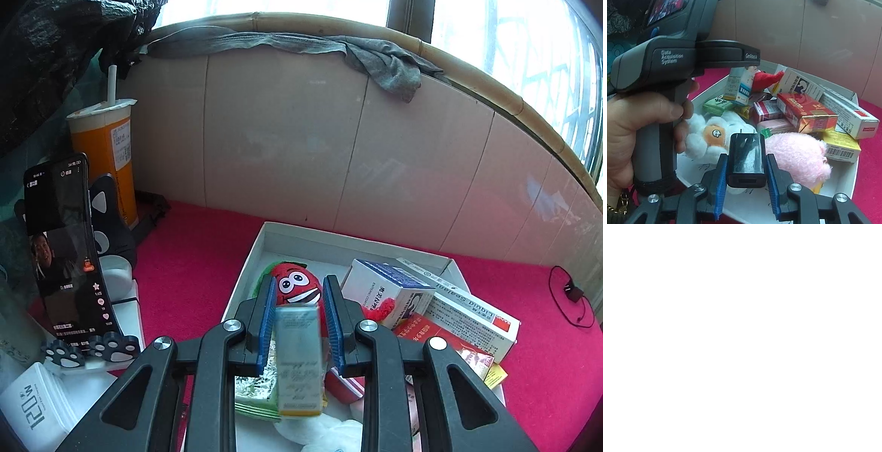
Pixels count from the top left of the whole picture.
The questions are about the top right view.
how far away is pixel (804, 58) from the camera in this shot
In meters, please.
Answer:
About 0.368 m from the camera.
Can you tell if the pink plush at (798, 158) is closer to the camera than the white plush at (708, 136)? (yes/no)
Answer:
yes
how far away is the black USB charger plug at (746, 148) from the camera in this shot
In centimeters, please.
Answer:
11.7 cm from the camera.
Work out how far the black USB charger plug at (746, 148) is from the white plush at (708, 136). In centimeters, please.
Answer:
Around 5.9 cm.
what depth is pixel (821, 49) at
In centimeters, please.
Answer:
Approximately 32.8 cm.
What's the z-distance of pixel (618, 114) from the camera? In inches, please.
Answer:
Depth: 2.9 in.
